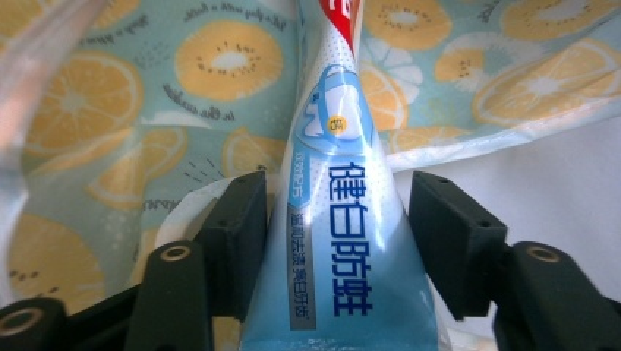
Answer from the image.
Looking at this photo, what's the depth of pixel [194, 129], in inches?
5.0 in, roughly.
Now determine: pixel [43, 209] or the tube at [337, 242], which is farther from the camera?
Pixel [43, 209] sits farther back.
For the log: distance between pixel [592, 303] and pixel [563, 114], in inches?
Straight line: 3.9 in.
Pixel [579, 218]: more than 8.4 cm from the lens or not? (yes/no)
Yes
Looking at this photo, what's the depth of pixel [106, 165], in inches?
4.6 in, roughly.
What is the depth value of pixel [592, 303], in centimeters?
It's roughly 5.2 cm from the lens.
